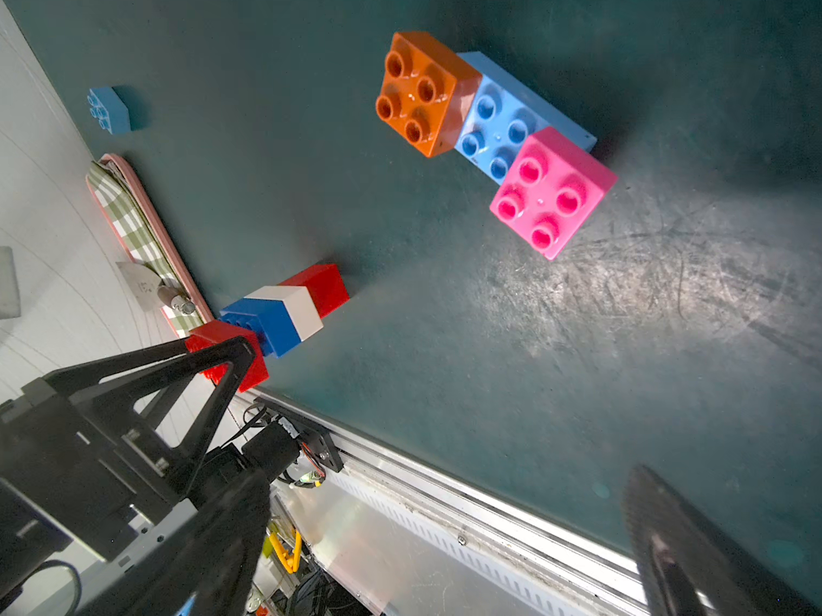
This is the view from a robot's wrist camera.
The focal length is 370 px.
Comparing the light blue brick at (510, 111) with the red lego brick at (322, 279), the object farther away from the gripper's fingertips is the red lego brick.
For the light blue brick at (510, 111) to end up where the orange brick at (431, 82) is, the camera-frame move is 1.2 inches left, 0.2 inches up and 0.4 inches back.
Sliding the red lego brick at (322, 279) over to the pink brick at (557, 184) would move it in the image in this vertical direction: up.
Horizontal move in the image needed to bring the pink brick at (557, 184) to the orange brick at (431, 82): left.
